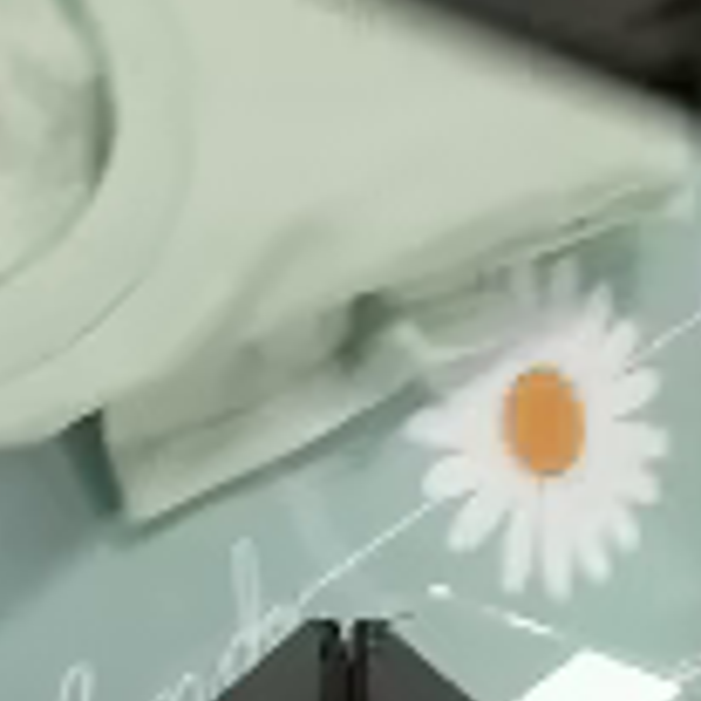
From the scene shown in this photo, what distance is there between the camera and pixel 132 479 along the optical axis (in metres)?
0.475

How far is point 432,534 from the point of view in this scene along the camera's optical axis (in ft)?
1.759

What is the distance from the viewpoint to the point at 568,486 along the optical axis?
0.574m

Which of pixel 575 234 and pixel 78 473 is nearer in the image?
pixel 78 473

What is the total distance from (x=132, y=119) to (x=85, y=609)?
0.480 feet

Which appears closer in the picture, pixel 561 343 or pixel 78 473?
pixel 78 473

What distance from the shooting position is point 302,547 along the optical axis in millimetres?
506

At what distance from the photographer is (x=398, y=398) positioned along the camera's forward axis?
1.757 feet

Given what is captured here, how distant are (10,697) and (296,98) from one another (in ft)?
0.687

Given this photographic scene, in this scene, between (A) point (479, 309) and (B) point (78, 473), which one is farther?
(A) point (479, 309)

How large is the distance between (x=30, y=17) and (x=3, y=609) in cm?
17.0

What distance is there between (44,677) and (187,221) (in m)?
0.143

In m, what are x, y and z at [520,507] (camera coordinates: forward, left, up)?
(0.560, -0.059, -0.054)

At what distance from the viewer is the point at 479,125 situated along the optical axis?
57.4cm

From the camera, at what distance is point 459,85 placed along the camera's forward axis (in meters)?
0.571

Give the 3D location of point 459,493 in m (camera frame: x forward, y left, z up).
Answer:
(0.546, -0.036, -0.048)

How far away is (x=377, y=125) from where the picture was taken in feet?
1.794

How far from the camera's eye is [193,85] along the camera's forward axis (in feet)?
1.665

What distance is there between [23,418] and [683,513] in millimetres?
265

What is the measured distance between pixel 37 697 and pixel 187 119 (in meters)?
0.180

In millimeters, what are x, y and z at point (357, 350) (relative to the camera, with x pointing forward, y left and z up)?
(528, -2, 0)
